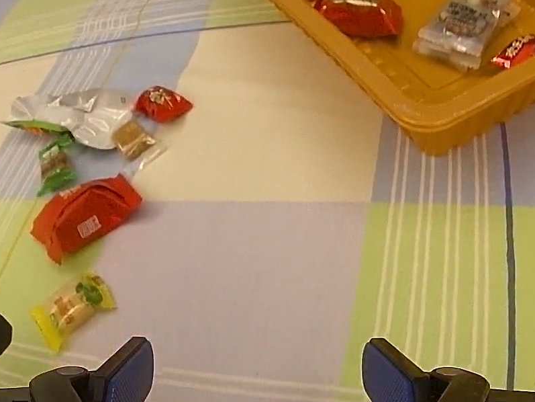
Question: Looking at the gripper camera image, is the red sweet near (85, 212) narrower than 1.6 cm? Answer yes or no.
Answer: No

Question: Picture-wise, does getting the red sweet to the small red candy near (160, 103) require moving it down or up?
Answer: up

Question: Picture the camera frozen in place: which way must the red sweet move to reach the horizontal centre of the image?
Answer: right

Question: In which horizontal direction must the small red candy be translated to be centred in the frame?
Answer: right

